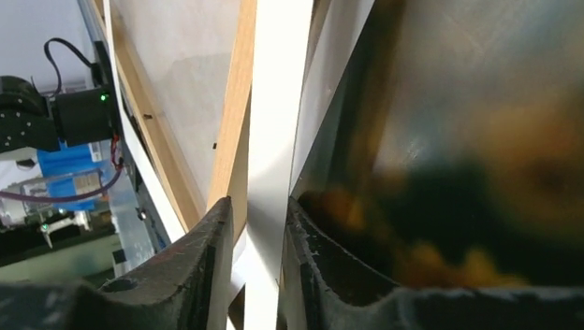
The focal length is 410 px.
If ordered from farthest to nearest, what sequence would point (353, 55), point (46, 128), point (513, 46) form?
point (46, 128) > point (353, 55) > point (513, 46)

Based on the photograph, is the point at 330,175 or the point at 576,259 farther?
the point at 330,175

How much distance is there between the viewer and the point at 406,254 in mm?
99

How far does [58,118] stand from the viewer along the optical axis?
1.386 ft

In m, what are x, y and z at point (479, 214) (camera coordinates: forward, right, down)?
(0.079, 0.035, 0.009)

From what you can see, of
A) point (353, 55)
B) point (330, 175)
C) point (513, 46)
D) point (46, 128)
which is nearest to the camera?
point (513, 46)

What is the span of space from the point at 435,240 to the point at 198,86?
0.508ft

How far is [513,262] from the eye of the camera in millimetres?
75

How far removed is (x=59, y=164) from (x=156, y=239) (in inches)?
19.65

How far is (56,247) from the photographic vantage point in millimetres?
3094

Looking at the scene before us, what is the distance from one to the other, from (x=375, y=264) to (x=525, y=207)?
48 millimetres

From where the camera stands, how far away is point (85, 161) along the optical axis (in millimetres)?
819

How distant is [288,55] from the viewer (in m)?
0.101

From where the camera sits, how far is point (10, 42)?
64.4 cm

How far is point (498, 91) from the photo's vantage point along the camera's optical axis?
0.070 metres

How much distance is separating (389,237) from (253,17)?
69 millimetres

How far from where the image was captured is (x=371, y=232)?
110 mm

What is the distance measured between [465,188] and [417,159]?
0.012 meters

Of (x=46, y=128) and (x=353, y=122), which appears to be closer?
(x=353, y=122)

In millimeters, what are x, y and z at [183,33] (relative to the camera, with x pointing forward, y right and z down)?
(209, -57, -70)

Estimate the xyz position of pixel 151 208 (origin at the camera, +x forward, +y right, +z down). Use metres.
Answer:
(0.414, -0.147, 0.045)

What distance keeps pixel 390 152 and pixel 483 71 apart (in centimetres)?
3.0

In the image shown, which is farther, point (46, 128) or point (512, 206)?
point (46, 128)
